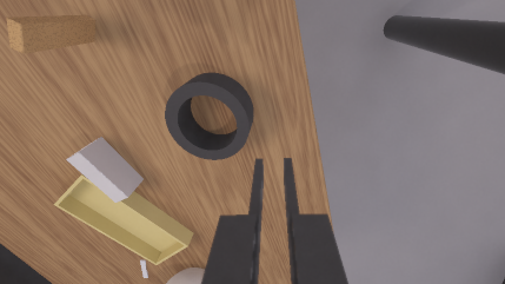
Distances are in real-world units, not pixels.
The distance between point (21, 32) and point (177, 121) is 15.0 centimeters.
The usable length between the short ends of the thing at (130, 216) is 20.8 centimeters.
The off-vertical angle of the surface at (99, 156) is 0 degrees.
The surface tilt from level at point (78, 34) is 90 degrees.
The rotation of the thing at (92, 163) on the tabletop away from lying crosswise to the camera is 59 degrees.
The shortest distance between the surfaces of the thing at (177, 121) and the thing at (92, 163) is 13.7 centimeters.
